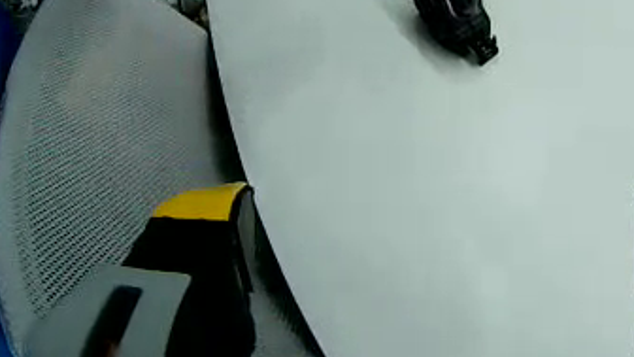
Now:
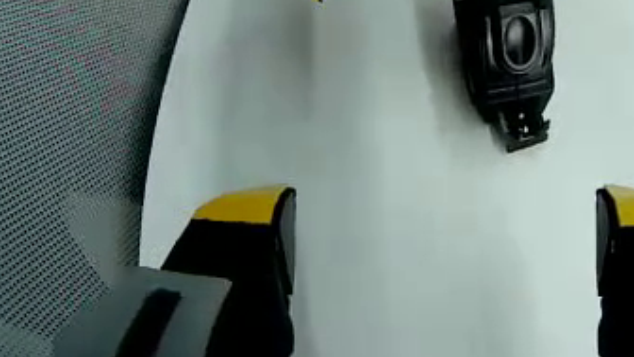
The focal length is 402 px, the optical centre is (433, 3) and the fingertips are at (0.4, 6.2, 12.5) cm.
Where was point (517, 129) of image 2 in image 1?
[480, 50]
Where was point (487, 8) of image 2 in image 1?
out of view
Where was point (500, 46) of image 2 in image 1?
[455, 2]
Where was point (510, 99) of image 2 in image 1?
[469, 33]
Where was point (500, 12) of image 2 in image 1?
out of view
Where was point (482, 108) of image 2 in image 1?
[454, 48]
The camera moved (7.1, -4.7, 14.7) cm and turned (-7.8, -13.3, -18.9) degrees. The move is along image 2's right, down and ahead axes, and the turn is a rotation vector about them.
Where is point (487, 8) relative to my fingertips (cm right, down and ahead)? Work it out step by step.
In image 1: out of view, so can't triangulate
Depth ≈ 18.5 cm
Right of the camera = (x − centre x) × depth / focal length = (487 − 433) × 18.5 / 402 = 2.5 cm
Down from the camera = (y − centre y) × depth / focal length = (8 − 3) × 18.5 / 402 = 0.2 cm
From the fingertips = (right, down, depth) − fingertips = (2.5, 0.2, 18.5) − (0.4, 6.2, 12.5) = (2.1, -6.0, 6.0) cm
Would the fingertips close on that exact spot? no
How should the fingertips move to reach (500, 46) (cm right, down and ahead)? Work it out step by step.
In image 1: (455, 2)
Lens distortion: small
Without the rotation = (455, 2) rotated by (7.8, 13.3, 18.9) degrees = (559, -30)
Shift in y = -30 − 46 = -76 px
Pixels from centre = -30 − 3 = -33 px
Depth = (focal length × move down − pixels from centre × move ahead) / shift = (402 × (-4.7) − (-33) × 14.7) / (-76) = (-1889.4 − (-485.1)) / (-76) = -1404.3 / (-76) = 18.5 cm
Right of the camera = (x − centre x) × depth / focal length = (500 − 433) × 18.5 / 402 = 3.1 cm
Down from the camera = (y − centre y) × depth / focal length = (46 − 3) × 18.5 / 402 = 2.0 cm
From the fingertips = (right, down, depth) − fingertips = (3.1, 2.0, 18.5) − (0.4, 6.2, 12.5) = (2.7, -4.2, 6.0) cm
Would the fingertips close on that exact spot? no
